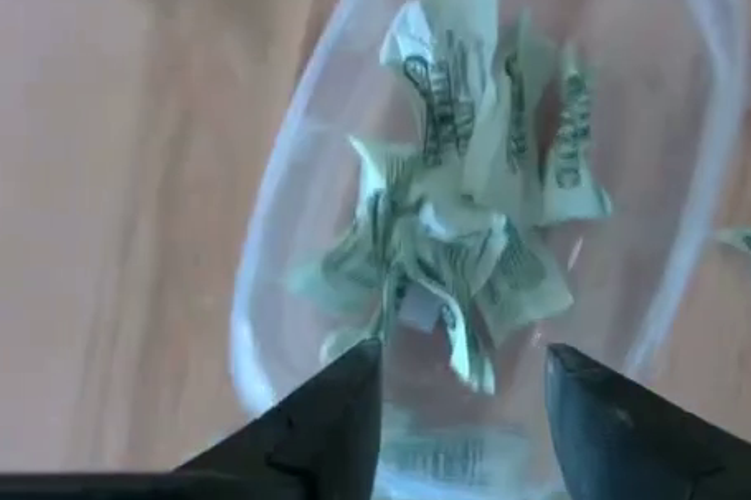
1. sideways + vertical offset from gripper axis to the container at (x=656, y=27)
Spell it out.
Right: sixty-five millimetres / up: seventy-four millimetres
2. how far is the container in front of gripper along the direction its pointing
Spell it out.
Ninety-three millimetres
